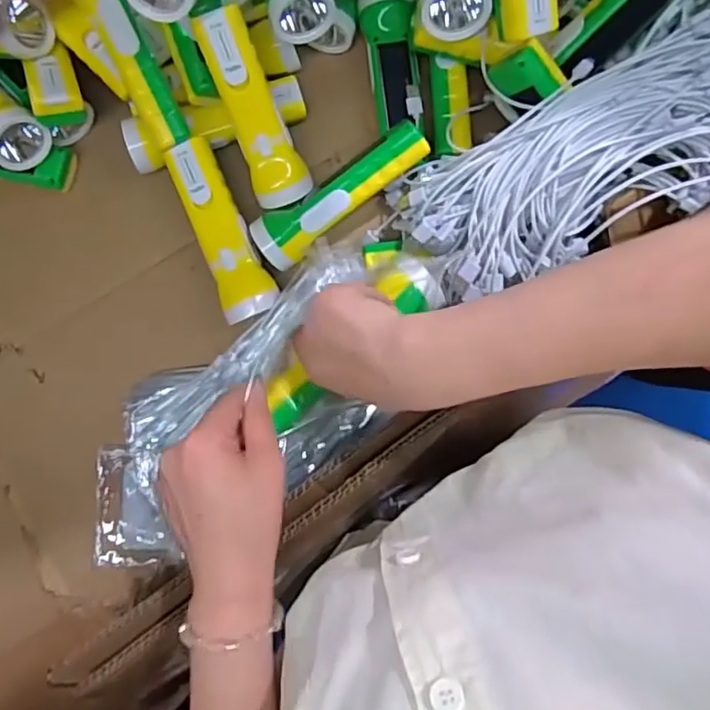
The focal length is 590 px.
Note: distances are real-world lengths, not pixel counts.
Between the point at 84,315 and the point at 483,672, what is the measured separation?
1.596ft

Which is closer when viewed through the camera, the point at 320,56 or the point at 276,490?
the point at 276,490

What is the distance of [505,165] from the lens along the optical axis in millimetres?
434

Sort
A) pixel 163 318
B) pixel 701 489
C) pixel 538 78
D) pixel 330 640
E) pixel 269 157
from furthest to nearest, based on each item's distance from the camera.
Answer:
pixel 163 318 > pixel 269 157 > pixel 538 78 > pixel 330 640 > pixel 701 489

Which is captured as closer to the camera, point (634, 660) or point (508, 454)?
point (634, 660)

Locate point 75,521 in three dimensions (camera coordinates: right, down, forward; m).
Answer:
(-0.265, 0.154, 0.563)

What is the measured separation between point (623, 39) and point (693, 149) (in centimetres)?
10.5

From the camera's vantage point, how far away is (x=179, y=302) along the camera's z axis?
1.988 ft

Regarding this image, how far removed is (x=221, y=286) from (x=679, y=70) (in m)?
0.38

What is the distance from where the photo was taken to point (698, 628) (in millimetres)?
190

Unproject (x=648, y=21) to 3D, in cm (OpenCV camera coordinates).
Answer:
(22.4, -25.7, 43.5)

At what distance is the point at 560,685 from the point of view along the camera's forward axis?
0.20 metres

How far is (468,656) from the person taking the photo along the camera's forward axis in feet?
0.73

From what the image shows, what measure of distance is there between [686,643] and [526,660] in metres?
0.05

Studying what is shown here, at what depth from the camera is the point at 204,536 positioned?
327mm

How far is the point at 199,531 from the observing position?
0.33 meters

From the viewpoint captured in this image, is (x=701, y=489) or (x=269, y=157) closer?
(x=701, y=489)

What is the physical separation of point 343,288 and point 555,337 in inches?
5.42

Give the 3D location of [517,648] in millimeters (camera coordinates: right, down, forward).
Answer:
(53, 95, 214)

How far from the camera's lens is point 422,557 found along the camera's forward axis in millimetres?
280

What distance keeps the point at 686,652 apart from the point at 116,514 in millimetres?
479

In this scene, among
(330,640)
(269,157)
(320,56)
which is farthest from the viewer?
(320,56)

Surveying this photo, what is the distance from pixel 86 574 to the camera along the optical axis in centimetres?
55.4
